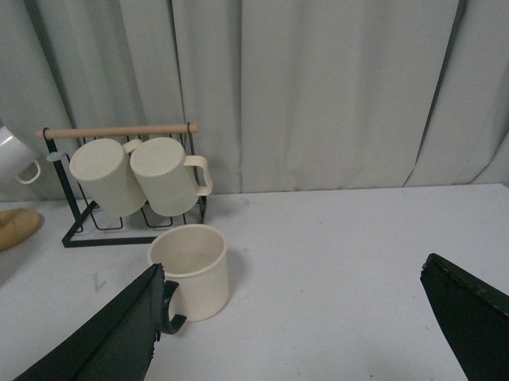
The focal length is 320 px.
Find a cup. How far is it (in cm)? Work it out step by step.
Pixel: (189, 252)
Opposite edges: (177, 228), (214, 314)
Apparent size = √((214 - 177)² + (314 - 228)²) = 94 px
Physical size ≈ 11.9 cm
Depth = focal length · physical size / apparent size = 320 · 11.9 / 94 = 40.5 cm
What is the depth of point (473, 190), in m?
0.657
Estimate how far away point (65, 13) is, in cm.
44.0
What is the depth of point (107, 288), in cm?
43.7
